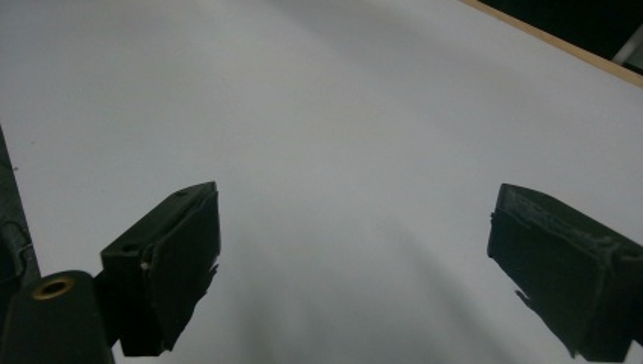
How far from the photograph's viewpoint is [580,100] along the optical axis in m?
0.302

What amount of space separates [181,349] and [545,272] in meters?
0.132

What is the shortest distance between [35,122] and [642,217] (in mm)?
396

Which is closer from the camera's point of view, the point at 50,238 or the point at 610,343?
the point at 610,343

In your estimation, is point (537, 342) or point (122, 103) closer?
point (537, 342)

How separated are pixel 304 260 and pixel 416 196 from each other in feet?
0.270

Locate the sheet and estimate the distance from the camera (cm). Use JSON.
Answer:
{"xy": [326, 114], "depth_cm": 24.9}

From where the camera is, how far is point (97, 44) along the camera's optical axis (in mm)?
281

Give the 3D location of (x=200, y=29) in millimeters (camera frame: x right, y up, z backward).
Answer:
(-116, 148, -318)

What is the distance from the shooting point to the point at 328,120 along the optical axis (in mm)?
244

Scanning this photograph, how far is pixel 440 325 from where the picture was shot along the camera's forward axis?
0.151m

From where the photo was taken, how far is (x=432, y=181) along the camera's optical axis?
0.213m

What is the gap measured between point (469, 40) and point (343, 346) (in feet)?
1.171

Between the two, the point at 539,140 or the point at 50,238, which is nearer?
the point at 50,238

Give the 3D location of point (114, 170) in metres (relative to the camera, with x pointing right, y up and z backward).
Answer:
(-0.121, 0.006, -0.192)

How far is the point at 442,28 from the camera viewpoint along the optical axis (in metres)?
0.379

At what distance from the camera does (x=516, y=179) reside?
22.2 cm

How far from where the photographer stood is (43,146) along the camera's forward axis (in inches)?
7.80
